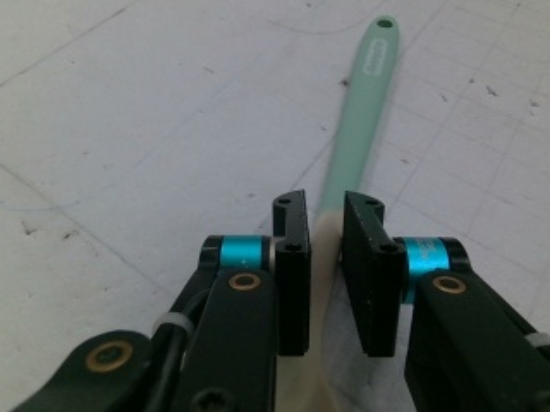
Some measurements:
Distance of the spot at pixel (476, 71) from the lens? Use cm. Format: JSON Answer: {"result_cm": 15.4}
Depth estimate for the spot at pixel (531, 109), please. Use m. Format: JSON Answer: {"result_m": 0.142}
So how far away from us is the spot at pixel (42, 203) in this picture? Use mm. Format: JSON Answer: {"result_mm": 124}
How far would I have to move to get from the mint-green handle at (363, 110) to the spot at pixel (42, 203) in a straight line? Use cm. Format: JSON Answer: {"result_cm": 11.6}
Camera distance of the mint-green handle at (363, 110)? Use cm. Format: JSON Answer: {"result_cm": 13.9}
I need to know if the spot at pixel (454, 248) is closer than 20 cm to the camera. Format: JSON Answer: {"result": true}
